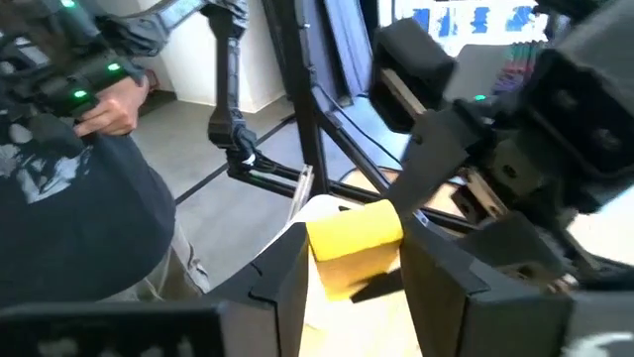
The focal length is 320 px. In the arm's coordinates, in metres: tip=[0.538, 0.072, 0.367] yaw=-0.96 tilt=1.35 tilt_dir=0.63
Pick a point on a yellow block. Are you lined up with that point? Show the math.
Yellow block: pixel (355, 238)
Spot straight below the gripper: (353, 234)
Gap right in the picture ≈ 0.000 m
Gap up in the picture ≈ -0.009 m
Picture right, in the arm's axes = (cos(yaw), sin(yaw)) = (cos(-0.96), sin(-0.96)) = (0.574, -0.819)
Picture up, in the arm's axes = (-sin(yaw), cos(yaw)) = (0.819, 0.574)
Move = gap right × picture right + gap up × picture up = 0.000 × (0.574, -0.819) + (-0.009) × (0.819, 0.574) = (-0.007, -0.005) m
New position = tip + move = (0.538, 0.072) + (-0.007, -0.005) = (0.531, 0.067) m
Length of the move = √((-0.007)² + (-0.005)²) = 0.009 m
Lined up (within 0.02 m)? 0.009 < 0.02, so yes
